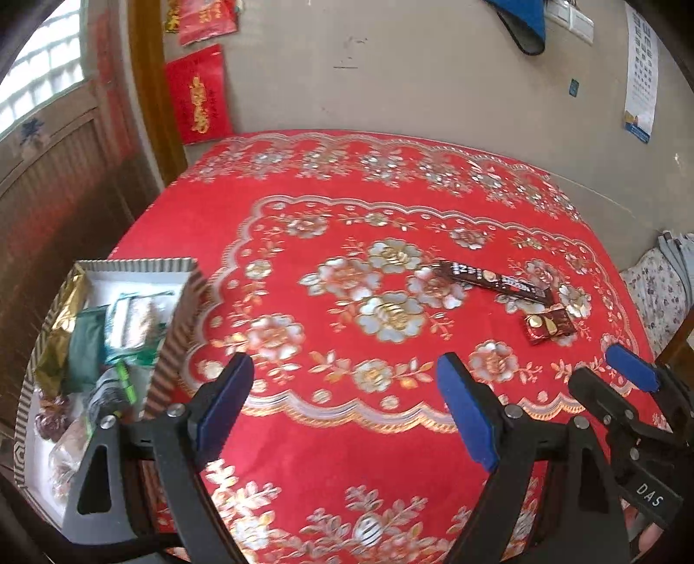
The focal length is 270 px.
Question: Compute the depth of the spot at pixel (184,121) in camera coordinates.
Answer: The z-distance from the camera to the spot at pixel (184,121) is 20 inches.

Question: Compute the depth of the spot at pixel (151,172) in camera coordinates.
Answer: The z-distance from the camera to the spot at pixel (151,172) is 21 inches.

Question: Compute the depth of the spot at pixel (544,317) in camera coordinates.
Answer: The z-distance from the camera to the spot at pixel (544,317) is 9 inches.

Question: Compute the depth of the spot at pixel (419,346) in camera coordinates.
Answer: The z-distance from the camera to the spot at pixel (419,346) is 8 inches.

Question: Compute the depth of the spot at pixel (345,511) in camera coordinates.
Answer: The z-distance from the camera to the spot at pixel (345,511) is 5 inches.

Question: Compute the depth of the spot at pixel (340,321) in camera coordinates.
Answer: The z-distance from the camera to the spot at pixel (340,321) is 9 inches.

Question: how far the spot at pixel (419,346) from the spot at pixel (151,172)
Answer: The spot at pixel (419,346) and the spot at pixel (151,172) sit about 29 inches from each other.

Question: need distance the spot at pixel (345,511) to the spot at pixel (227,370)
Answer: From the spot at pixel (345,511) to the spot at pixel (227,370) it is 5 inches.

